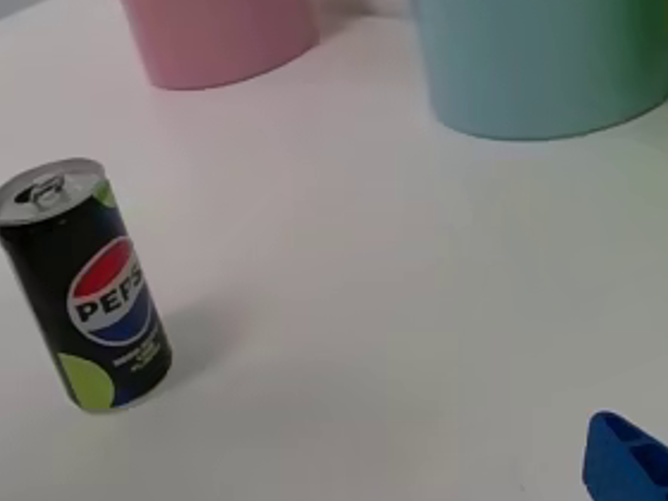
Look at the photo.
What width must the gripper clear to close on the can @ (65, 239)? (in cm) It's about 4.7 centimeters across.
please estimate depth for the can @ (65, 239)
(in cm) About 37.9 centimeters.
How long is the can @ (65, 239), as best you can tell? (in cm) Best guess, 11.2 centimeters.
